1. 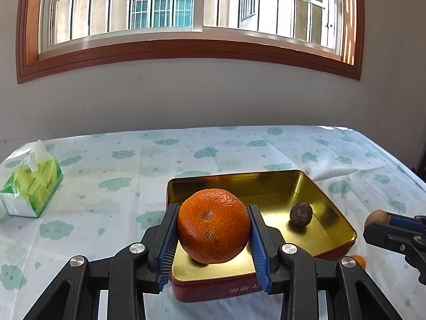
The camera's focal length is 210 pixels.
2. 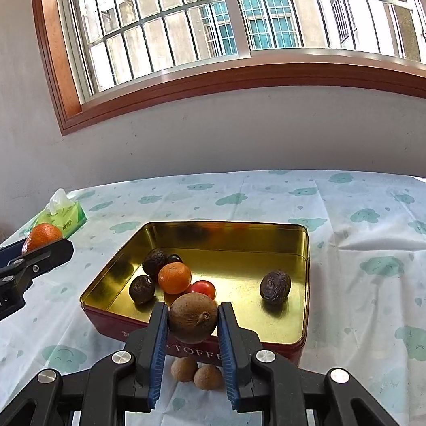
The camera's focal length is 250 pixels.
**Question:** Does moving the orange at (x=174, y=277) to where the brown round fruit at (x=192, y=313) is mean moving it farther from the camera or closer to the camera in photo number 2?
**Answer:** closer

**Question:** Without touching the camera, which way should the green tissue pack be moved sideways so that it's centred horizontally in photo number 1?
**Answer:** right

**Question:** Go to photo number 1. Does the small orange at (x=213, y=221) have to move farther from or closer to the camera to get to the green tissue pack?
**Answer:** farther

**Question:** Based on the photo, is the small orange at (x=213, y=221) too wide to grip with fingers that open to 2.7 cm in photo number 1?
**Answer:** Yep

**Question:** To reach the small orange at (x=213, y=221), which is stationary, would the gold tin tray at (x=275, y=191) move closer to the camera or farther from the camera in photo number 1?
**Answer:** closer

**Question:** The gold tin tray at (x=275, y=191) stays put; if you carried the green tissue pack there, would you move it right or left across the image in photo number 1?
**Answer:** right

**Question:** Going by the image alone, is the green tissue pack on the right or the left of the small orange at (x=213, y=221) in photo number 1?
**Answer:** left

